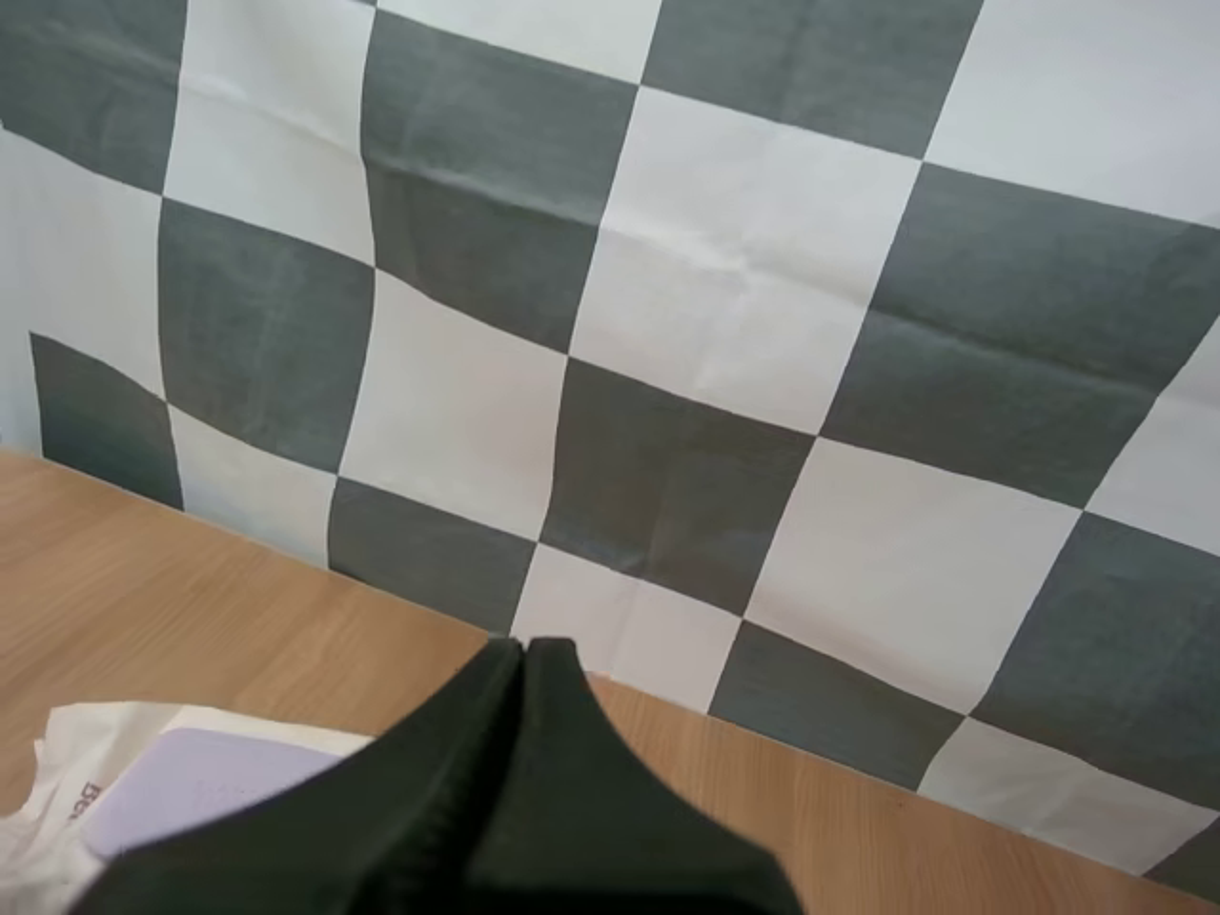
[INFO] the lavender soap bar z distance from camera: 314 mm.
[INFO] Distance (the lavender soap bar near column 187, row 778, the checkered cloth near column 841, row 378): 376 mm.
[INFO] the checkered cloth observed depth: 416 mm.
